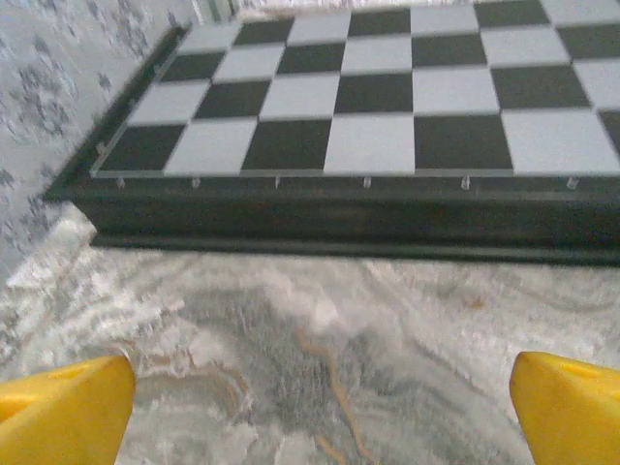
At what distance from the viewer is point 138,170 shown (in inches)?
7.40

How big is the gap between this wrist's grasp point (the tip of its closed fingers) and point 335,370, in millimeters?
67

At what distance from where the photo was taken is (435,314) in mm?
164

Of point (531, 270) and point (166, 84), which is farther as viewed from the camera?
point (166, 84)

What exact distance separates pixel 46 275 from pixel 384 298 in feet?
0.603

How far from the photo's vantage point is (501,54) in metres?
0.205

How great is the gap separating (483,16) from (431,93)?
87 mm

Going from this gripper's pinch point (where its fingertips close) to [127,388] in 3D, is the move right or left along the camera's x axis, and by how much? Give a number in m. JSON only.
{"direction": "left", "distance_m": 0.047}

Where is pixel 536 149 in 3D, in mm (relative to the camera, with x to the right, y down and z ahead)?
(94, -35, 159)

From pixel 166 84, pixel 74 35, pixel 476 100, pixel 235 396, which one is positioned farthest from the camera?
pixel 74 35

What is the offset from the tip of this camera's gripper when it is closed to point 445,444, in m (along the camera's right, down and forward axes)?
(0.045, 0.040, 0.042)

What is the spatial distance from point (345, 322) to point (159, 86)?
18.4cm

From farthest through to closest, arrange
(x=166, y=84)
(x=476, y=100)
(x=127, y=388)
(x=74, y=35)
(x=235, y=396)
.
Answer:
(x=74, y=35) → (x=166, y=84) → (x=476, y=100) → (x=235, y=396) → (x=127, y=388)

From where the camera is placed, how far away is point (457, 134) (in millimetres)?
172

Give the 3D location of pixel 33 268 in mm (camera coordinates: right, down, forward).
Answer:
(-159, 20, 213)

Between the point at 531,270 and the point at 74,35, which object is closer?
the point at 531,270

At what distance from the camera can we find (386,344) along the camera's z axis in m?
0.159

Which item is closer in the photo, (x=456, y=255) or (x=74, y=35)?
(x=456, y=255)

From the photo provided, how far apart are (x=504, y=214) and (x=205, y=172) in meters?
0.132

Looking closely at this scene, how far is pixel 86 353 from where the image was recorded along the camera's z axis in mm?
176

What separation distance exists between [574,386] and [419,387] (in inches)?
3.26

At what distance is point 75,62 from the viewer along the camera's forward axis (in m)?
0.288

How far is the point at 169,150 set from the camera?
19.4cm

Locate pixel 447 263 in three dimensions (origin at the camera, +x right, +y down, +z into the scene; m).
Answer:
(0.062, 0.014, 0.178)

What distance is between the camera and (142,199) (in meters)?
0.179

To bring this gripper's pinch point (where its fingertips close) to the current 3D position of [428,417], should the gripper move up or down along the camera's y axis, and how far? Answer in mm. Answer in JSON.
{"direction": "down", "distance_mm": 33}

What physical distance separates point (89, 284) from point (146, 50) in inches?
9.99
